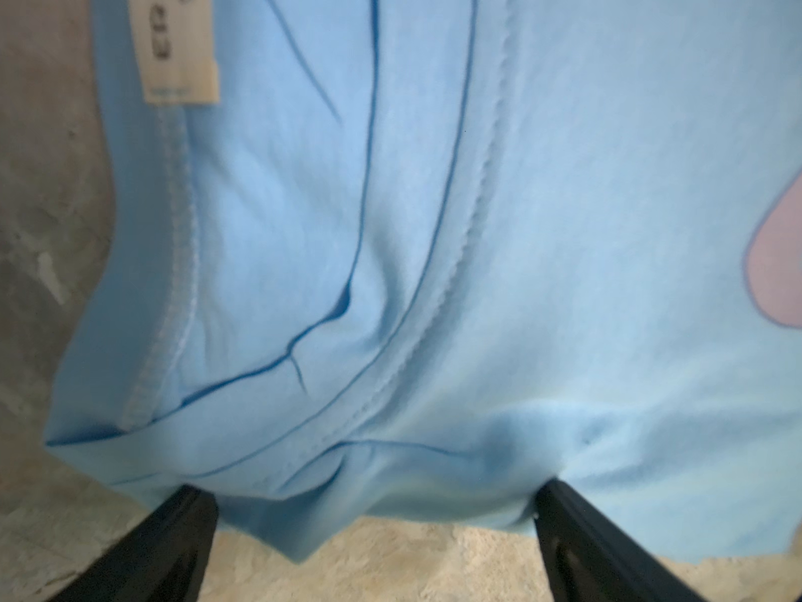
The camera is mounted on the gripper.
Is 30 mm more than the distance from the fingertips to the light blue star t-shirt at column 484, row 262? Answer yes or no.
no
